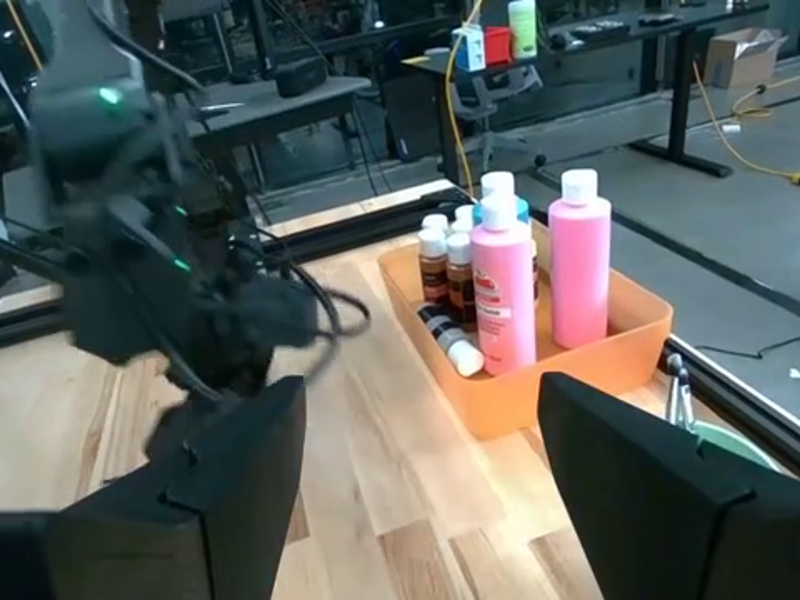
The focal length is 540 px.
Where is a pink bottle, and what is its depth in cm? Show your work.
Position in the image: (579, 214)
Opposite edges: (550, 259), (609, 259)
Size in the image = 609 - 550 = 59 px
True size ≈ 4.8 cm
Distance from the camera = focal length · true size / size in the image = 540 · 4.8 / 59 = 43.9 cm
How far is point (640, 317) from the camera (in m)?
0.46
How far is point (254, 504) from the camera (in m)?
0.07
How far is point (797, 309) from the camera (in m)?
1.79
